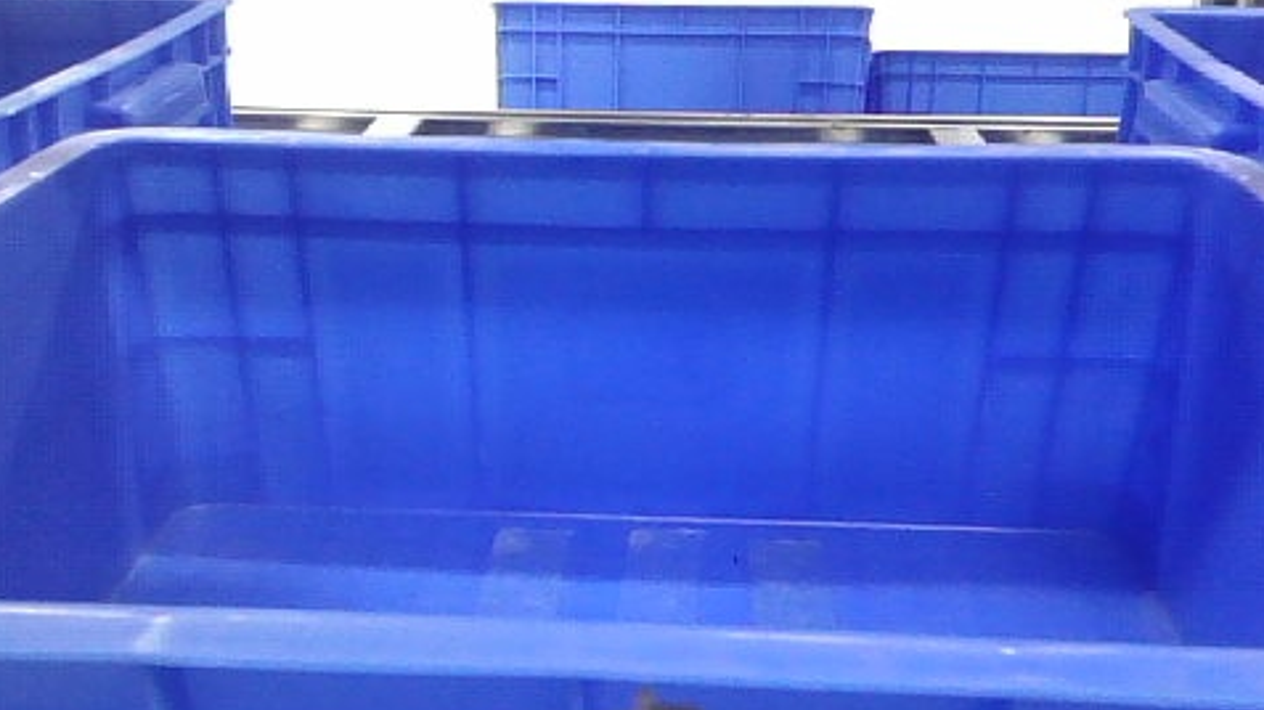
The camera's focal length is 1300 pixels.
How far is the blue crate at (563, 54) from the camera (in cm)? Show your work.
True span ~ 42.4 cm
Opposite edges: (498, 55), (867, 61)
Span in pixels = sqrt((867 - 498)**2 + (61 - 55)**2) = 369 px
Distance = focal length * true span / span in pixels = 1300 * 42.4 / 369 = 149.4 cm
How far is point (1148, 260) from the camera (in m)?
0.488
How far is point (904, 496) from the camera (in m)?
0.538
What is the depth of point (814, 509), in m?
0.545
